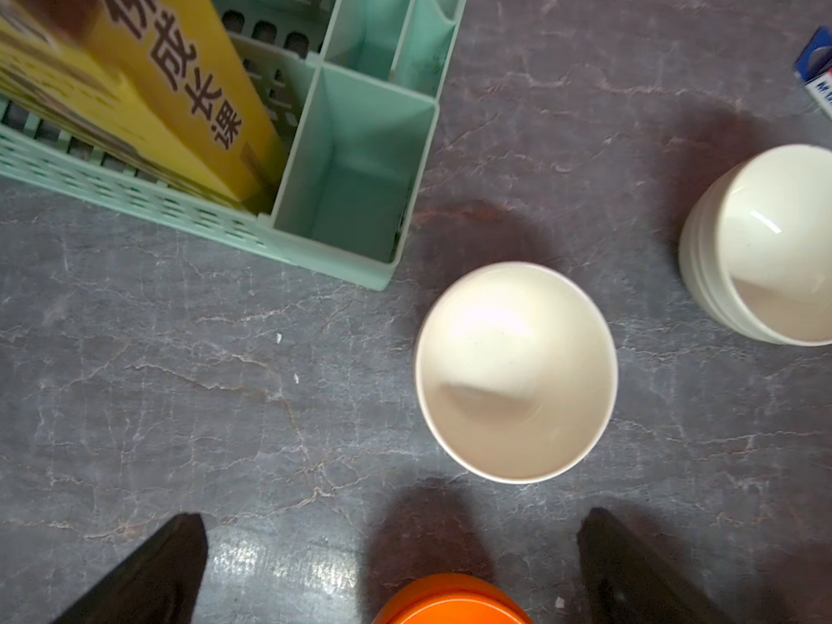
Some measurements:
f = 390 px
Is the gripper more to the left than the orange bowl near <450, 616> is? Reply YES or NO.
YES
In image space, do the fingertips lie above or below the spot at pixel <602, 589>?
In the 2D image, the fingertips are above the spot at pixel <602, 589>.
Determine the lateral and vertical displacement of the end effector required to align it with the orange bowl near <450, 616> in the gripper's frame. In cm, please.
Shift 3.4 centimeters right and 16.0 centimeters down.
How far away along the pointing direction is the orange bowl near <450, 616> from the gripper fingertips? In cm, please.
Around 6.2 centimeters to go.
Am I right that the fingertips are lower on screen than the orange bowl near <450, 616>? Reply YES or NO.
NO.
